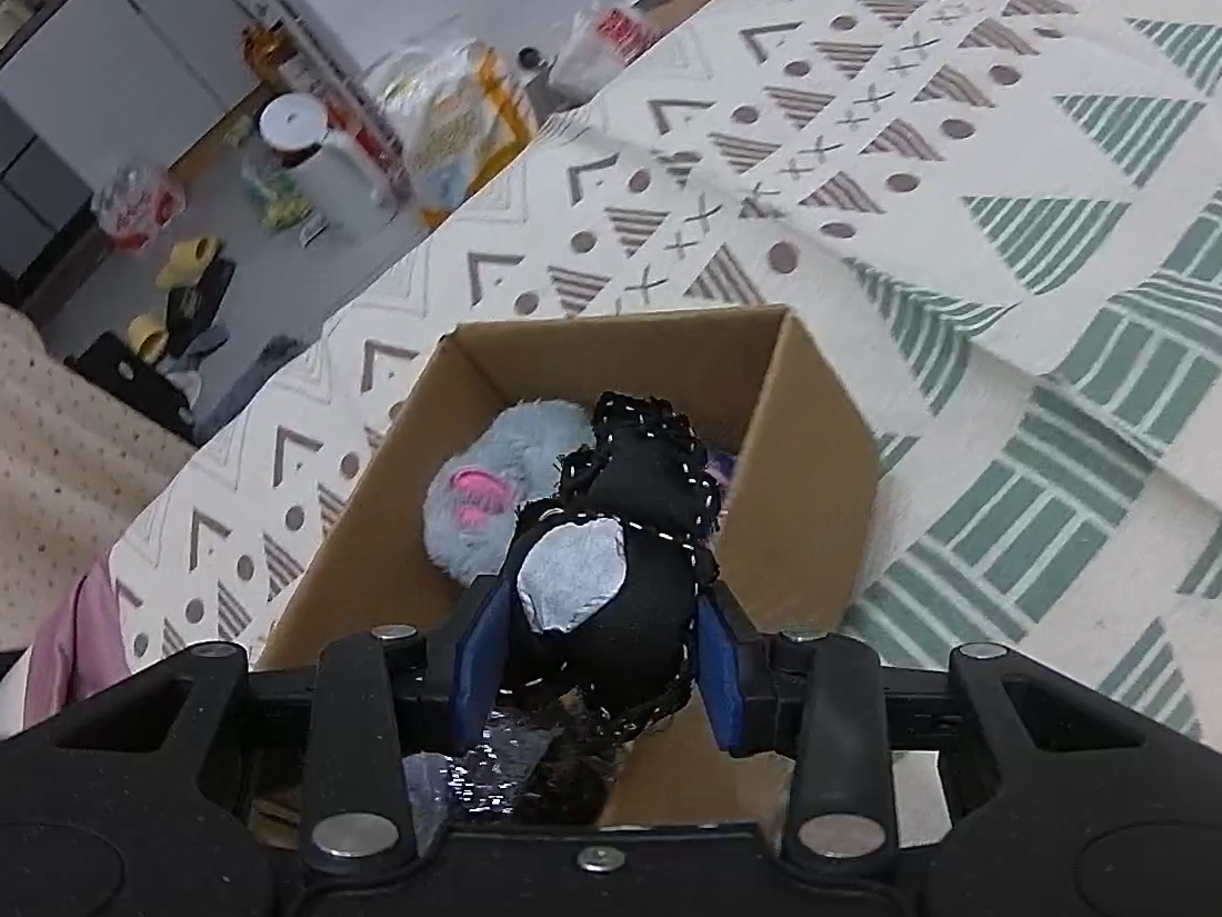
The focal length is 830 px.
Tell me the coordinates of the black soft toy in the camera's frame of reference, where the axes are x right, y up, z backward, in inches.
(0.1, -1.1, -5.1)
